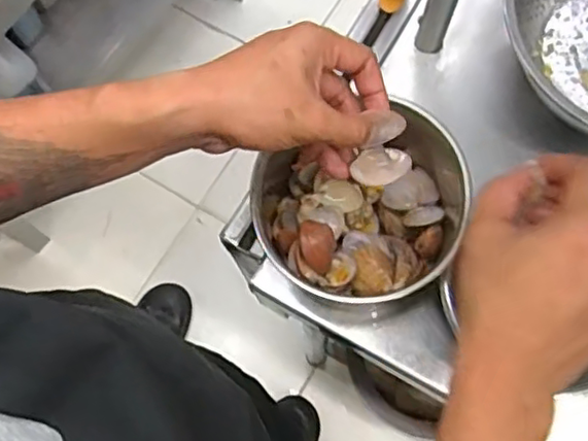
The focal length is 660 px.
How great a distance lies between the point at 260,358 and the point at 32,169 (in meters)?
1.091

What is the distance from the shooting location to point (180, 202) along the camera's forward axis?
4.832ft

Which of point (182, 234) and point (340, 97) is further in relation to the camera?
point (182, 234)

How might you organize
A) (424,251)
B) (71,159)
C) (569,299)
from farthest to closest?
(424,251) > (71,159) > (569,299)

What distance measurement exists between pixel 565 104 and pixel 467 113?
0.112 m

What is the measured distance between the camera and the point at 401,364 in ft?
1.779

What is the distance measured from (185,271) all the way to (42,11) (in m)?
0.633

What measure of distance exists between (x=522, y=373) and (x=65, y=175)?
26.9 centimetres

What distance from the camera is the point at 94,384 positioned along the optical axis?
0.262m

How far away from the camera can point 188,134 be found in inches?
14.73

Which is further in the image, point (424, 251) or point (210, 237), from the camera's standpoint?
point (210, 237)

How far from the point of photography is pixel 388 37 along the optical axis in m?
0.631

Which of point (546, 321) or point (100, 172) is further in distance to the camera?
point (100, 172)

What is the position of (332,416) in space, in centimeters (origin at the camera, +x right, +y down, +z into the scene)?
(8.0, 41.0, 138.1)

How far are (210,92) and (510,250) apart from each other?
179 millimetres

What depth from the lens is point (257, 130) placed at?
37.2 centimetres

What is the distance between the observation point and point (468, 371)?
1.085ft

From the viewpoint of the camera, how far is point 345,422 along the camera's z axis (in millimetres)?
1382

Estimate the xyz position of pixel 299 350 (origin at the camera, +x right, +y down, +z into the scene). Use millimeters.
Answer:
(11, 277, 1407)

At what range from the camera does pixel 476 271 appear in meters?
0.339

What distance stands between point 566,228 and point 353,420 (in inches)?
44.63

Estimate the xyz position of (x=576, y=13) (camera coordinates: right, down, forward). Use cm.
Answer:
(26.3, -19.2, 61.1)

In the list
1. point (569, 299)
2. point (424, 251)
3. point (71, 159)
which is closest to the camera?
point (569, 299)
